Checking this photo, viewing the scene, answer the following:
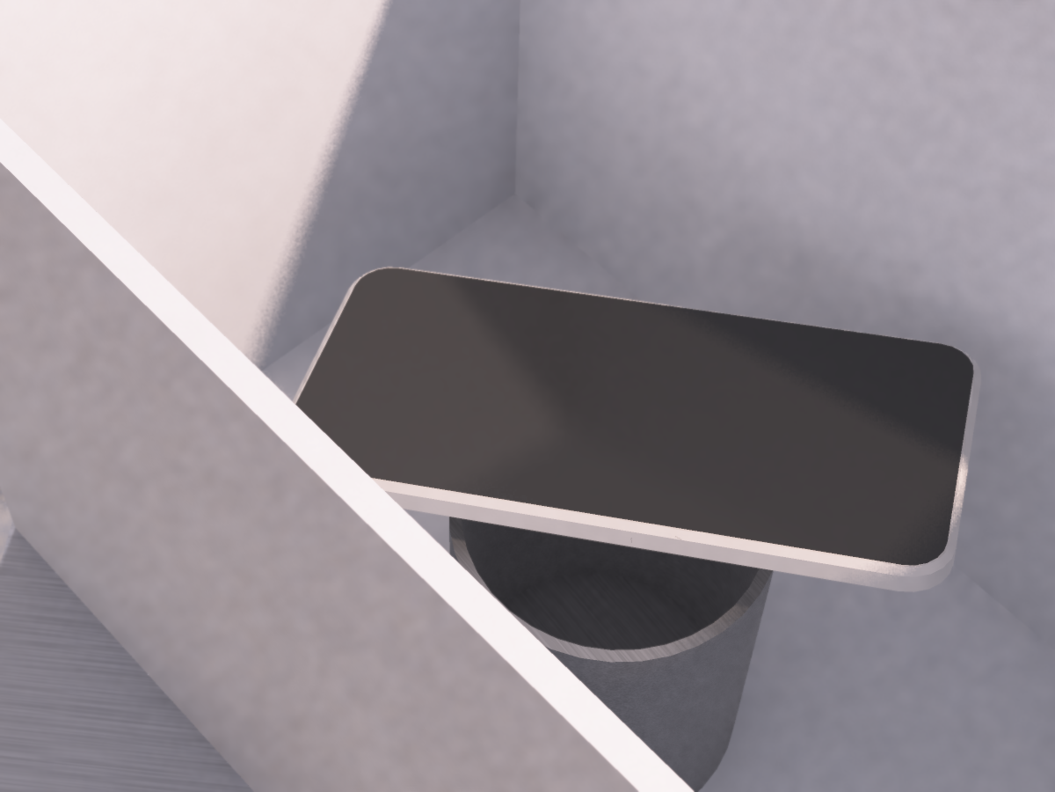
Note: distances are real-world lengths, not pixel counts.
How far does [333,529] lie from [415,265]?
29.6cm

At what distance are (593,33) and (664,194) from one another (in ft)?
0.17

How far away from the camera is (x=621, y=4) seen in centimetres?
54.7

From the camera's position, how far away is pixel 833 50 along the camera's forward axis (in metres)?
0.49

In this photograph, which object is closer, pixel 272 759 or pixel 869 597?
pixel 272 759

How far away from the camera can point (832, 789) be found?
21.36 inches

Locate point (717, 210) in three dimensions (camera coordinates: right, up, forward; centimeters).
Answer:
(5.4, 5.3, 57.0)

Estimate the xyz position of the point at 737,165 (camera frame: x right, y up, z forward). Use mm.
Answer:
(58, 63, 549)

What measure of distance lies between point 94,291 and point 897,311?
0.24m

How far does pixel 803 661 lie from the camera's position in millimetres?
564

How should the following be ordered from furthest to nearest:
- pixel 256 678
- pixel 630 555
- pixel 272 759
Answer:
pixel 630 555 → pixel 272 759 → pixel 256 678

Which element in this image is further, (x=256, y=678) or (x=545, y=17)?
(x=545, y=17)

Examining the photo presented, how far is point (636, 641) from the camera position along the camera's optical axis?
56.2 cm

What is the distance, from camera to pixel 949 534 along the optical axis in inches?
17.39

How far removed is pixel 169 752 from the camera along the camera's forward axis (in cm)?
54.7

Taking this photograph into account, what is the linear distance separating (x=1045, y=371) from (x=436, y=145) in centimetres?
20.2

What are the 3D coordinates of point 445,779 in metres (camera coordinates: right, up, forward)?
(-0.016, -0.075, 0.389)

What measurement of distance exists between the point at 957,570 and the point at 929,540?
14.7 cm

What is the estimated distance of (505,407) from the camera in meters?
0.48

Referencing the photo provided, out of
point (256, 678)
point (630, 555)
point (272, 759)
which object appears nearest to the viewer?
point (256, 678)

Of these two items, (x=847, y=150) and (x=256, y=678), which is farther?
(x=847, y=150)

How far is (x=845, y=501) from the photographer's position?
45.0cm

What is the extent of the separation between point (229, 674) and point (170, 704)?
0.08m
